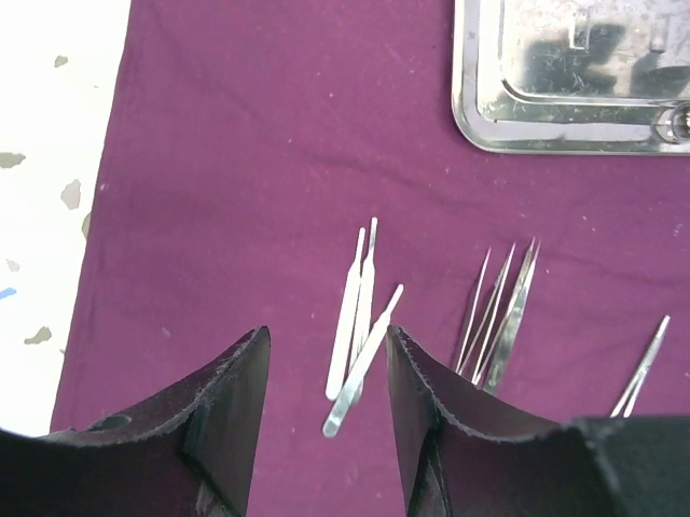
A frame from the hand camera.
[request] Along the approach direction, how far is the thin silver instrument located at [346, 395] past the fingertips in centimeters? Tell me briefly.
[reply] 5.1 cm from the fingertips.
[request] Is the purple cloth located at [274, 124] rightward of where the gripper currently is? Yes or no?
[reply] no
[request] In the direction the gripper is pointing, how far off is the purple cloth in centimeters? Tell me briefly.
[reply] 16.3 cm or so.
